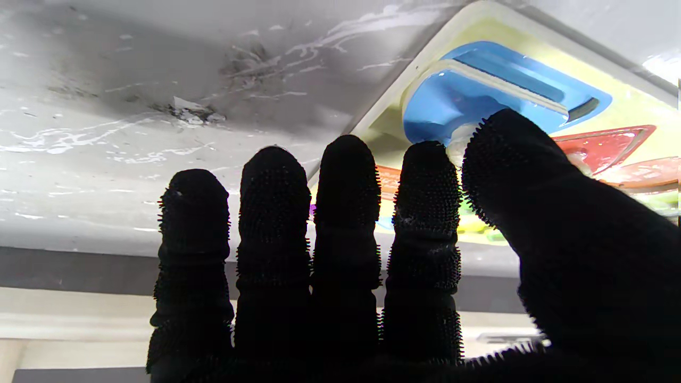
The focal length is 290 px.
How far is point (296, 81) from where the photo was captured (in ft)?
0.27

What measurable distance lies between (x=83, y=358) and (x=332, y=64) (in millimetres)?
542

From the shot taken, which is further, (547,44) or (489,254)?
(489,254)

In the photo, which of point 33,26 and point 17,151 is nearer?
point 33,26

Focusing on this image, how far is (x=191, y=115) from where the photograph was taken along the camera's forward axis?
3.88 inches

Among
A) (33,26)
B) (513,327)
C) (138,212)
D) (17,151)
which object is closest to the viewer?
(33,26)

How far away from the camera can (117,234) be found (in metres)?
0.30

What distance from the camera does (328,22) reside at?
65 millimetres

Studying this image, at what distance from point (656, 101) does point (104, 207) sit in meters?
0.29

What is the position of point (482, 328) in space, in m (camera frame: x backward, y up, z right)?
(-0.679, -0.314, 0.344)

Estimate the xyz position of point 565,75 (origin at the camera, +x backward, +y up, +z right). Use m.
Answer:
(-0.075, 0.031, 0.060)

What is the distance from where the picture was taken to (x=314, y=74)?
0.08 m

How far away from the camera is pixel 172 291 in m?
0.09

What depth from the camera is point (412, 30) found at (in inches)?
2.63

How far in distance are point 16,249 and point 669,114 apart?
0.63 m

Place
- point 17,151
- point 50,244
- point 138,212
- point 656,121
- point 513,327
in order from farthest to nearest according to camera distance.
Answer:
point 513,327 > point 50,244 > point 138,212 > point 17,151 > point 656,121

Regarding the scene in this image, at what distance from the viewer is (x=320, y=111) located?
9.7cm

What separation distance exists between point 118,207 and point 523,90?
0.24 metres

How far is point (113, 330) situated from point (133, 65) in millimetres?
492

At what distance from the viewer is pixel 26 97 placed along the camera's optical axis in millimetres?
90

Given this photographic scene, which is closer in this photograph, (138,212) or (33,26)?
(33,26)

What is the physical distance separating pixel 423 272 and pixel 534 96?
0.201 feet

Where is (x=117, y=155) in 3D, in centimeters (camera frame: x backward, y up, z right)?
(-12.8, 1.7, -9.7)
